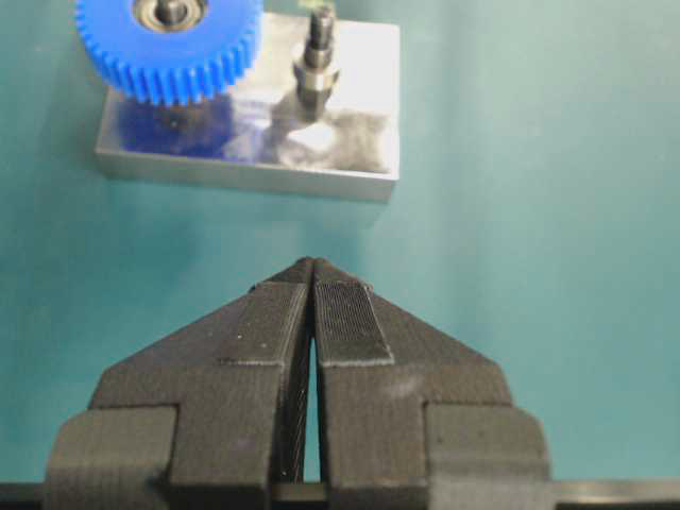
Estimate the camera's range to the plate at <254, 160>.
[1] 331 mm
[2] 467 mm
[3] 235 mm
[1]

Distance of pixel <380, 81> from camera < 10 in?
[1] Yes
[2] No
[2]

